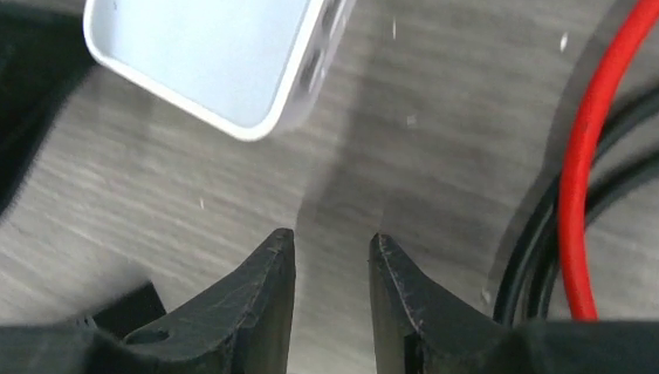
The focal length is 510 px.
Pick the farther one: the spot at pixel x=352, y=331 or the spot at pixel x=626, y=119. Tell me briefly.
The spot at pixel x=352, y=331, by depth.
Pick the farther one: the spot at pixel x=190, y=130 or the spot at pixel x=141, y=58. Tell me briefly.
The spot at pixel x=190, y=130, by depth.
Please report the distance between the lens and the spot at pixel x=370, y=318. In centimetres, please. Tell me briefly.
About 16 cm.
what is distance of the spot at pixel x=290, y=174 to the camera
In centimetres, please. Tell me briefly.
Depth: 16 cm.
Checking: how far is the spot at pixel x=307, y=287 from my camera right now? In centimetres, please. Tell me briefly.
It's about 16 cm away.
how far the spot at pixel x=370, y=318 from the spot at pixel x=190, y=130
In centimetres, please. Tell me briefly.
Close to 8 cm.
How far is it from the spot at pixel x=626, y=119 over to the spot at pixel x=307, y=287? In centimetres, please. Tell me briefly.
10 cm or so.
